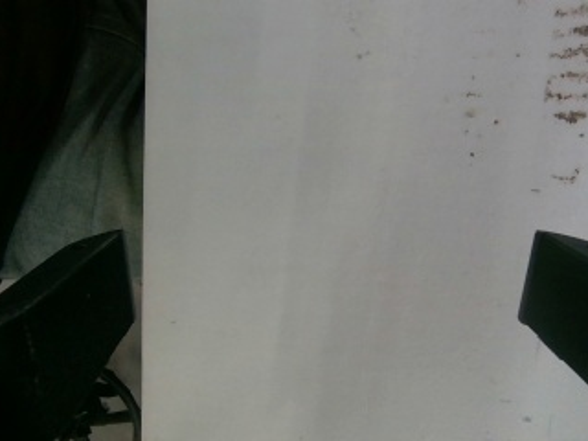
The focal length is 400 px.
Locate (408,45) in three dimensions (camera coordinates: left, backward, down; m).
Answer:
(-0.062, -0.216, -0.095)

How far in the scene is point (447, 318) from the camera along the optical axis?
0.231 meters

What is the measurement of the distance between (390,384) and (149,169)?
0.189m

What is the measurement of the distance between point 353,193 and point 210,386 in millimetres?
143

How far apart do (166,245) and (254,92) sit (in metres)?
0.101

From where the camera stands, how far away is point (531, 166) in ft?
0.723

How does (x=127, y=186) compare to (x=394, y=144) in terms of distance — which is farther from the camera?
(x=127, y=186)

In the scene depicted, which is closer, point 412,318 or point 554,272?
point 554,272

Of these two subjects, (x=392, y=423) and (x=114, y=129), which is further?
(x=114, y=129)

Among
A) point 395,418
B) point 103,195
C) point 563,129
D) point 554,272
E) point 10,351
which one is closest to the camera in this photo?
point 10,351

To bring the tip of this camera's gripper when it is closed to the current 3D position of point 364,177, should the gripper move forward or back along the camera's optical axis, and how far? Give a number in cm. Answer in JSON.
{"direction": "forward", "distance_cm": 11.1}

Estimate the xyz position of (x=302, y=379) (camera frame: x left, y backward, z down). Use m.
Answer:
(-0.005, -0.238, 0.095)

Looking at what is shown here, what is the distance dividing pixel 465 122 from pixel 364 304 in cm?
11.6

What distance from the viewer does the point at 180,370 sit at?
23.9cm

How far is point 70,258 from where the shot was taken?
7.7cm

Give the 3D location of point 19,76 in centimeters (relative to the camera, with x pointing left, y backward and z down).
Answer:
(19.9, -28.3, -10.5)

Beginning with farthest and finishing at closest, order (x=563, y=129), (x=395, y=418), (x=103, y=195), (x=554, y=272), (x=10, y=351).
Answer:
(x=103, y=195), (x=395, y=418), (x=563, y=129), (x=554, y=272), (x=10, y=351)

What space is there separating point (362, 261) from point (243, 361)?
92 millimetres

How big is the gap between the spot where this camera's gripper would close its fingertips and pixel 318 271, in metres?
0.120

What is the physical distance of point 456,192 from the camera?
8.79 inches

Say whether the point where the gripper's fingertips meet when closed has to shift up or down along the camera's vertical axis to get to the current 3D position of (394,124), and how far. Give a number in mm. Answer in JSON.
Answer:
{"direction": "up", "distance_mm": 59}

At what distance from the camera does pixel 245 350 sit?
0.237 meters

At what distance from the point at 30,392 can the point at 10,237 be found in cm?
33.2

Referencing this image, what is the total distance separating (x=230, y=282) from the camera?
0.233m

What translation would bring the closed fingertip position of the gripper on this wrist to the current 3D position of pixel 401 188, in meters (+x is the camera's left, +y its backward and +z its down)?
(-0.053, -0.111, -0.024)

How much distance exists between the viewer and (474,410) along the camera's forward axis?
237mm

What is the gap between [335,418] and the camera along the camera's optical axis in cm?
24.0
